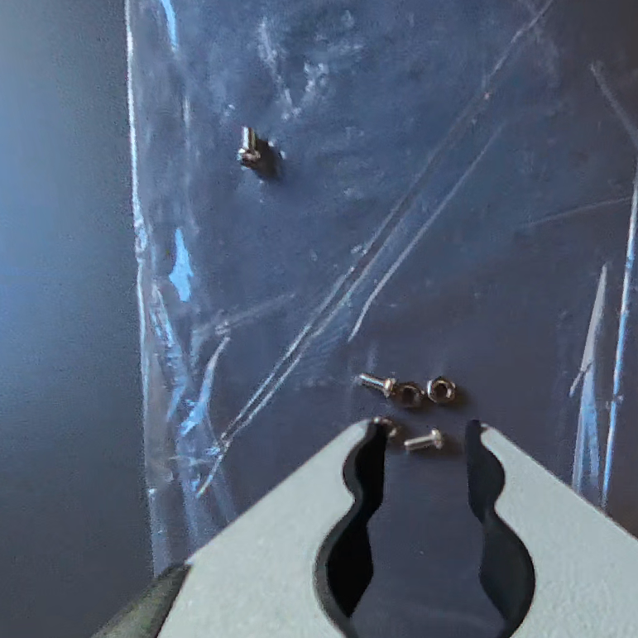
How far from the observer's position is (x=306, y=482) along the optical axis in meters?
0.111

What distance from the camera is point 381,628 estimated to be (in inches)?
6.21

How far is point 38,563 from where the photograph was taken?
183mm

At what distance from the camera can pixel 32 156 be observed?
22.1cm

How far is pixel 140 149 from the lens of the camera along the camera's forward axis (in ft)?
0.707

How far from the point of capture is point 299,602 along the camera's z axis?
82 millimetres

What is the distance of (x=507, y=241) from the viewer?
18.5cm
